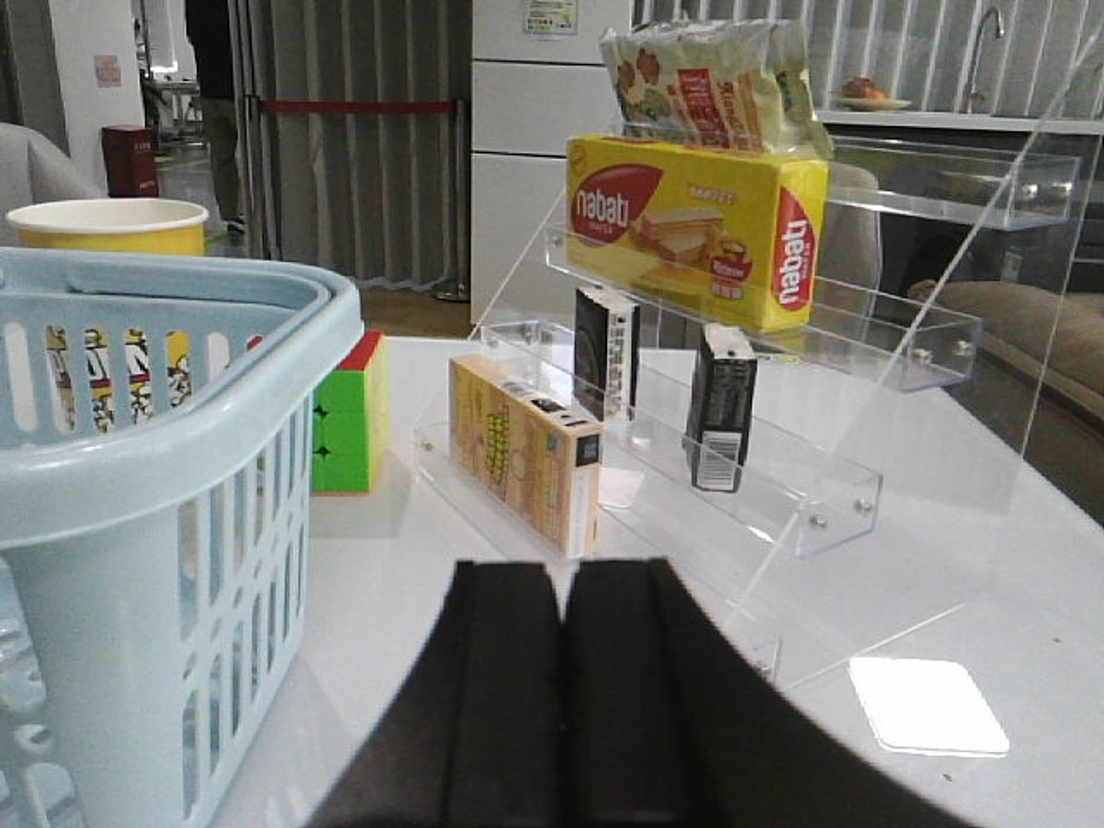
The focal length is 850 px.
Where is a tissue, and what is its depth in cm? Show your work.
Location: (606, 351)
Opposite edges: (606, 288), (606, 420)
Size in the image = 420 − 288 = 132 px
True size ≈ 8.0 cm
Distance = focal length × true size ÷ size in the image = 850 × 8.0 ÷ 132 = 51.5 cm
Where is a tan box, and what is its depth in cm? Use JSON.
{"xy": [520, 447], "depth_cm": 52.2}
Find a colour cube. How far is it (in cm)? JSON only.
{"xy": [347, 416], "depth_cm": 55.6}
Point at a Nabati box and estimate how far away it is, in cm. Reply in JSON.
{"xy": [699, 225], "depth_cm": 48.4}
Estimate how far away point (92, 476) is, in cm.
19.9
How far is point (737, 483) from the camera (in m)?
0.428
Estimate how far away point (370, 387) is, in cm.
56.8
